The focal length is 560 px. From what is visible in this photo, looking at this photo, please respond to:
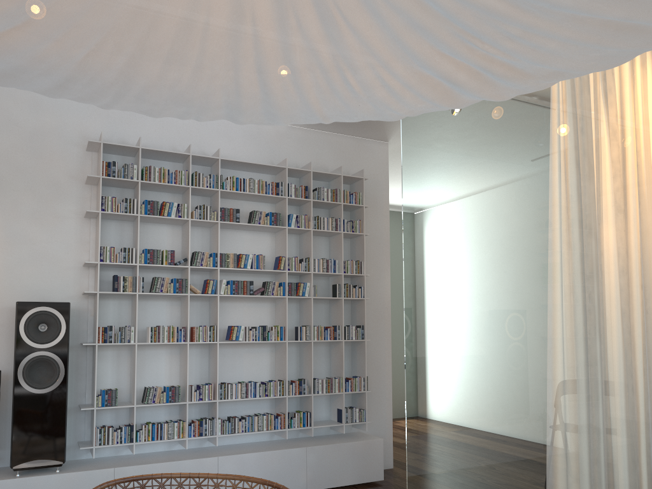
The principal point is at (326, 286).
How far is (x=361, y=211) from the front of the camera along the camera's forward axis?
4.52m

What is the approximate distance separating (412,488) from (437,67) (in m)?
1.80

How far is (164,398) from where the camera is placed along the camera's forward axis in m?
3.70

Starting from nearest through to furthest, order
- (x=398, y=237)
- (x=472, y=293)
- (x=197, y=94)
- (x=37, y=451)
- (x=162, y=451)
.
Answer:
(x=197, y=94), (x=472, y=293), (x=37, y=451), (x=162, y=451), (x=398, y=237)

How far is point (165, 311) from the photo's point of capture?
13.0 feet

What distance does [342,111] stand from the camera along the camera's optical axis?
81 centimetres

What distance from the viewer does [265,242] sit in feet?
14.2

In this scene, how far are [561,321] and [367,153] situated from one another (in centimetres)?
352

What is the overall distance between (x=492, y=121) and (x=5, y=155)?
3.14 meters

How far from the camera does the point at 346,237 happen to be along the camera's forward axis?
4.64m

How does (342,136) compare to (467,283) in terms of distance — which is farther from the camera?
(342,136)

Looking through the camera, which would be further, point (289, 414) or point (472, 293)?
point (289, 414)

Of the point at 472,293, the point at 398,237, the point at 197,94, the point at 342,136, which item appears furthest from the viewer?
the point at 398,237

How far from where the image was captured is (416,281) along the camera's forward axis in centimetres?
214

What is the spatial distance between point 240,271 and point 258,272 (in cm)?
15

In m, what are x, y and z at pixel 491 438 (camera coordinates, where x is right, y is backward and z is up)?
(0.52, -1.76, -0.47)

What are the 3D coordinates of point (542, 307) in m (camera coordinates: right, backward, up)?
(0.61, -1.60, -0.06)

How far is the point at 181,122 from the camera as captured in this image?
411 cm

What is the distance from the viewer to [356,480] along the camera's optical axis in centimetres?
414

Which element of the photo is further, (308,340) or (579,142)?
(308,340)

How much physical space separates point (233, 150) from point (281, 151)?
1.27 feet

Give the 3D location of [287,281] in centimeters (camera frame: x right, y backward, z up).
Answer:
(-28, -415, 4)

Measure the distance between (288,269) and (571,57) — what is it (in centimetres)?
358
